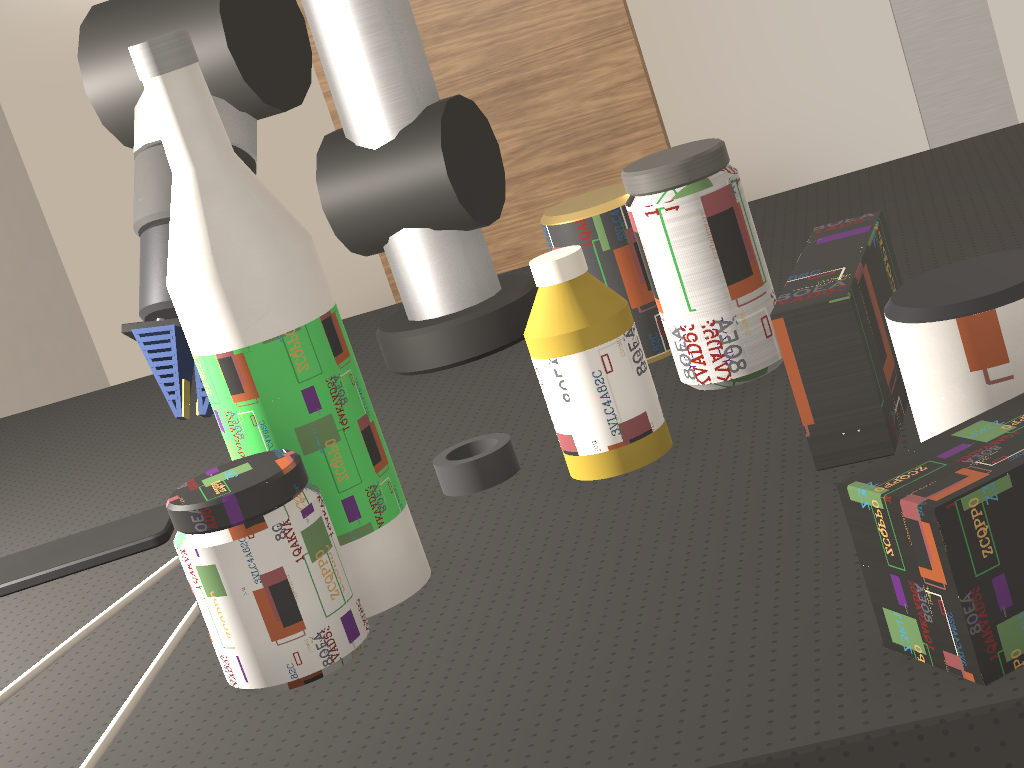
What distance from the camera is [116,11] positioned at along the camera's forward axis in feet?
3.930

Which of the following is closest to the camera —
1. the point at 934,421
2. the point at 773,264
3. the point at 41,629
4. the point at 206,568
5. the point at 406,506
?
the point at 934,421

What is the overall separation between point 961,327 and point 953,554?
4.63 inches

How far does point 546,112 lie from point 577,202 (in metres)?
1.186

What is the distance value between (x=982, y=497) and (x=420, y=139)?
795 mm

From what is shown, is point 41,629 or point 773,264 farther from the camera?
point 773,264

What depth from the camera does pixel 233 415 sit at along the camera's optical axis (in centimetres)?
95.4

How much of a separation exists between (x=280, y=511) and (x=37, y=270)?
5341 millimetres

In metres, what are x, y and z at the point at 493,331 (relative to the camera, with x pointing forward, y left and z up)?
(1.435, 0.014, 0.039)

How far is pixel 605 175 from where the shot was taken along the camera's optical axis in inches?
96.74

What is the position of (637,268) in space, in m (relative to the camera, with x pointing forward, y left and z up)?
(1.252, -0.081, 0.075)

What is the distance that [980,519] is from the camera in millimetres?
682

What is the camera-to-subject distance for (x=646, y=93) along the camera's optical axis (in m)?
2.419

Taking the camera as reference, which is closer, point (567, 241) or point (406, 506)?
point (406, 506)

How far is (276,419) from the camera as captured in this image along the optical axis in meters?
0.947

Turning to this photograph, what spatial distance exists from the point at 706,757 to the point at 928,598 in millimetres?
99

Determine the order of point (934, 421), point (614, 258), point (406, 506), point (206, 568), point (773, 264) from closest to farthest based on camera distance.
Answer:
point (934, 421), point (206, 568), point (406, 506), point (614, 258), point (773, 264)

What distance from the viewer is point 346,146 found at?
4.733 ft

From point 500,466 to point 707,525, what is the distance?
8.09 inches

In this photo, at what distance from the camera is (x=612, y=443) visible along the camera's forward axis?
105.8 centimetres

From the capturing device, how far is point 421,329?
1.438 m

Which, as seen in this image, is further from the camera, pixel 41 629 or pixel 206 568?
pixel 41 629

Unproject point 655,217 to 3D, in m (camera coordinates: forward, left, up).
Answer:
(1.132, -0.084, 0.097)
